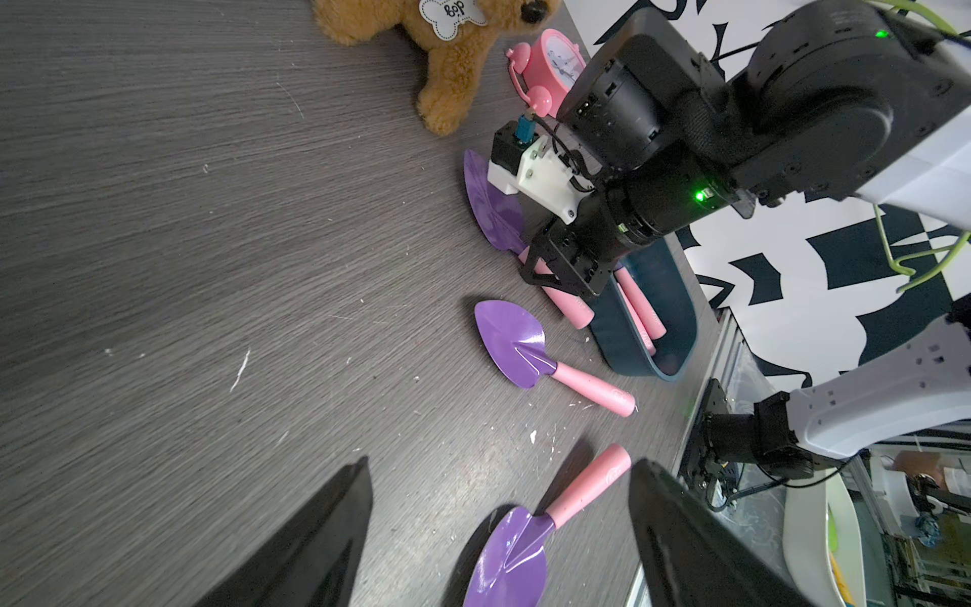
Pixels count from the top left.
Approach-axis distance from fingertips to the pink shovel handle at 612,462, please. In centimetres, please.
approximately 16.5 centimetres
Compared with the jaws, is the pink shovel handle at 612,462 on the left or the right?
right
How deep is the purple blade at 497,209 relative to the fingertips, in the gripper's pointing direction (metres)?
approximately 0.296 metres
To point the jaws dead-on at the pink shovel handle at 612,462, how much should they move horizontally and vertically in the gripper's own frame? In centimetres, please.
right by 11.6 centimetres, then down by 20.3 centimetres
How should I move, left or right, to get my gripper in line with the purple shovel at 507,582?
right
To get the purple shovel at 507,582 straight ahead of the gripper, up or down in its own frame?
down
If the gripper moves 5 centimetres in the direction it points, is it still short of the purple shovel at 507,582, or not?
yes
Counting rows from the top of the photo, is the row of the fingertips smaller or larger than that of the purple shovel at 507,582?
smaller
